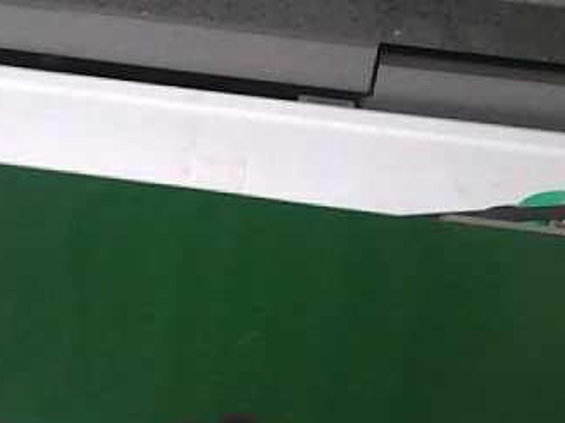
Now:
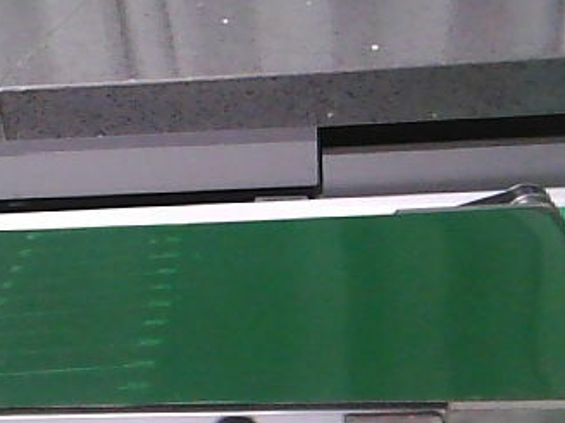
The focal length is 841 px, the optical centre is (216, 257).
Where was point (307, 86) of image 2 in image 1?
[379, 0]
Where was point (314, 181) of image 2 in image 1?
[365, 88]
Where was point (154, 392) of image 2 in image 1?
out of view
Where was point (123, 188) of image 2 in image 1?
[162, 62]
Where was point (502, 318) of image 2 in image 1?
[524, 399]
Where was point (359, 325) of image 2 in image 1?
[385, 380]
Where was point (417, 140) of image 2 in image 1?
[484, 62]
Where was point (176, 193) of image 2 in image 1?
[218, 76]
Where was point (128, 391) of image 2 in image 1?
out of view
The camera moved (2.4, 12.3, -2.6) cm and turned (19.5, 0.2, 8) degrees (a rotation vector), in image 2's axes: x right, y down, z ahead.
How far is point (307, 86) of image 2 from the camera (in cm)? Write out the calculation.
Match in image 1: (379, 0)
Lens distortion: small
Without the rotation = (379, 0) rotated by (-19.5, -0.2, -8) degrees = (352, 274)
Disparity in y = 274 - 86 = 188 px
Pixels from centre = 274 - 257 = 17 px
Depth = (focal length · move down - pixels from centre · move ahead) / disparity = (841 · 12.3 - 17 · (-2.6)) / 188 = (10344.3 - (-44.2)) / 188 = 10388.5 / 188 = 55.3 cm
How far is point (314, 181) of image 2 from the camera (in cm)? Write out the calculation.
Match in image 1: (365, 88)
Lens distortion: small
Without the rotation = (365, 88) rotated by (-19.5, -0.2, -8) degrees = (355, 358)
Disparity in y = 358 - 181 = 177 px
Pixels from centre = 358 - 257 = 101 px
Depth = (focal length · move down - pixels from centre · move ahead) / disparity = (841 · 12.3 - 101 · (-2.6)) / 177 = (10344.3 - (-262.6)) / 177 = 10606.9 / 177 = 59.9 cm
